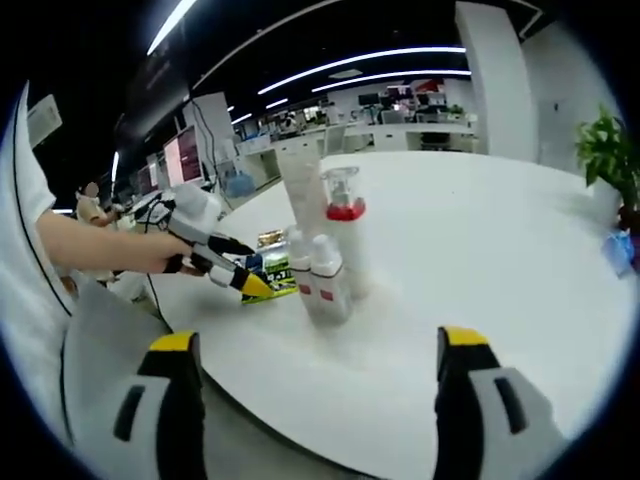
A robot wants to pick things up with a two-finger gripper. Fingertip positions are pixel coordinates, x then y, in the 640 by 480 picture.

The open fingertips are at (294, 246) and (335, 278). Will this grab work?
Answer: No

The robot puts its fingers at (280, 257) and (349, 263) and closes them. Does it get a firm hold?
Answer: Yes

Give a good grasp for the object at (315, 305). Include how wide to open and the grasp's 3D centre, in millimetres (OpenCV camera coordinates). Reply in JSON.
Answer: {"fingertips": [[283, 254], [346, 266]], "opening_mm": 82, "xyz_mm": [-6, 22, 222]}

